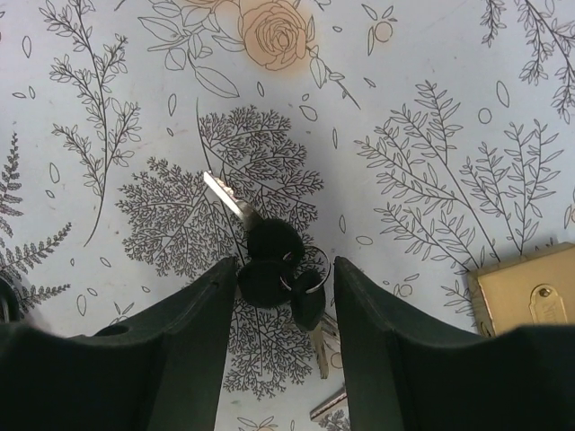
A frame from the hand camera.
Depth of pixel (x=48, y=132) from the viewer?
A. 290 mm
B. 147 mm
B
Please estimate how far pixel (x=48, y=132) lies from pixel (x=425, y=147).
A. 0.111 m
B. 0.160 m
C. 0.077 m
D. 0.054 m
B
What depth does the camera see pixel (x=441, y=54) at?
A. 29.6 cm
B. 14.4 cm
B
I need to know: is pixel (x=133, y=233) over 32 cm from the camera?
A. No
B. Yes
A
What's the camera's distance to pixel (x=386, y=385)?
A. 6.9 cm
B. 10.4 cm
A
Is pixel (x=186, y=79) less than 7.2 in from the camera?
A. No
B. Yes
B
